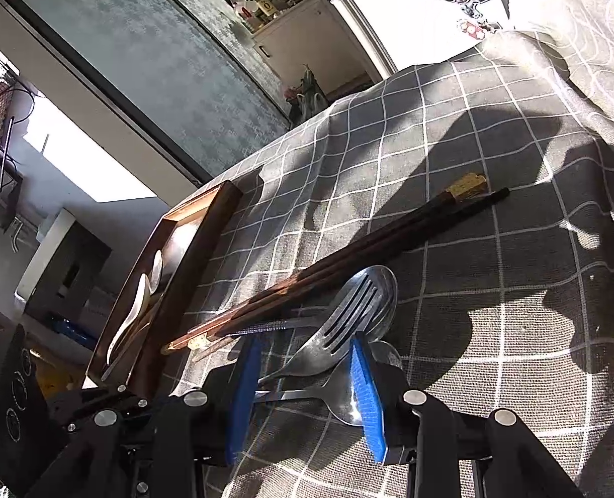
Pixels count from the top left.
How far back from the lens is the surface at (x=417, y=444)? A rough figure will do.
About 6 centimetres.
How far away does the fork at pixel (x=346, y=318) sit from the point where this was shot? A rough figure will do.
About 15 centimetres.
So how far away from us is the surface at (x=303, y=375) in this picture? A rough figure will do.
About 16 centimetres.
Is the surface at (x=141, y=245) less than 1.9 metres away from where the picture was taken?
Yes.
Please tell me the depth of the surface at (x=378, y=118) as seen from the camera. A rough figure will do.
About 28 centimetres.
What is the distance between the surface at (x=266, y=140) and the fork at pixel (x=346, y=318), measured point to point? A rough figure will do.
About 145 centimetres.
